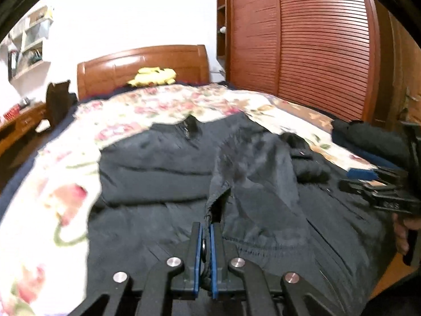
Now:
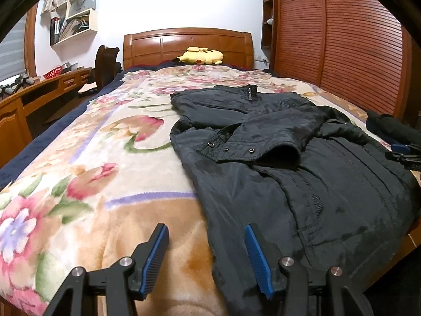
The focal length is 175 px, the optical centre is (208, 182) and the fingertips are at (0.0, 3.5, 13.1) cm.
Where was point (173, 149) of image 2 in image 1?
[86, 244]
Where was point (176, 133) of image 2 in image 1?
[91, 218]
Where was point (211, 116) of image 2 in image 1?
[125, 190]
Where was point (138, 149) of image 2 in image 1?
[61, 241]
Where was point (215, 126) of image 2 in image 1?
[129, 204]
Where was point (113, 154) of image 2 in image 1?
[44, 246]
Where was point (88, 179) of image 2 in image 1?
[29, 282]
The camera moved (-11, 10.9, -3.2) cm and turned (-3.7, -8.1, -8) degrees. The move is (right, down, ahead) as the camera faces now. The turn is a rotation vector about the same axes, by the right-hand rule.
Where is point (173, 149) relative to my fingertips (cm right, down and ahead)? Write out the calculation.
Match in image 1: (86, 244)
Lens distortion: too large to triangulate
Estimated depth: about 27.3 cm
Right of the camera: about -5.7 cm
Down from the camera: about -5.3 cm
From the fingertips = (right, down, depth) - fingertips = (-5.7, -5.3, 27.3) - (0.0, 3.5, 13.1) = (-5.7, -8.8, 14.2) cm
Between the fingers? no
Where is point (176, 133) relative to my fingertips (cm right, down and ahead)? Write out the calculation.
Match in image 1: (91, 218)
Lens distortion: too large to triangulate
Estimated depth: about 30.8 cm
Right of the camera: about -5.8 cm
Down from the camera: about -9.1 cm
From the fingertips = (right, down, depth) - fingertips = (-5.8, -9.1, 30.8) - (0.0, 3.5, 13.1) = (-5.8, -12.6, 17.7) cm
Between the fingers? no
